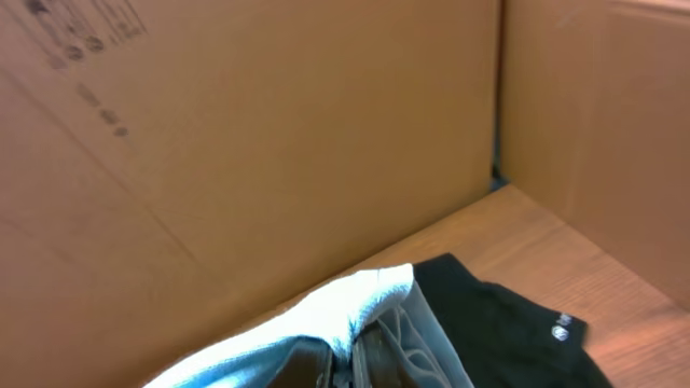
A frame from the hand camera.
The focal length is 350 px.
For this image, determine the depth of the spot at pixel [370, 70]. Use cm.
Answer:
Around 56.5 centimetres
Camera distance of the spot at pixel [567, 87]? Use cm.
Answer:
Around 56.5 centimetres
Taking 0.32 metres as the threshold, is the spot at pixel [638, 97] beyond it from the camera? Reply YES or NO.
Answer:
YES
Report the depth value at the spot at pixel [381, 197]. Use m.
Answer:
Around 0.751 metres
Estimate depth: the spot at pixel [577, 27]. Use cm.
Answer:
Around 50.0 centimetres
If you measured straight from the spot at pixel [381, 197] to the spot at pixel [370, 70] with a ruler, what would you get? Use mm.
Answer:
Around 282 millimetres
